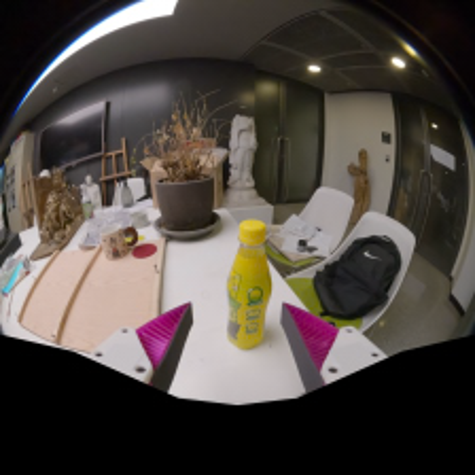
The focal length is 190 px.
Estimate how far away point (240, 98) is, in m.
2.32
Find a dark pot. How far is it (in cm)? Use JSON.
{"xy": [183, 206], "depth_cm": 60.7}
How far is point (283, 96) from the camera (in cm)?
266.8
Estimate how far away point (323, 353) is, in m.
0.08
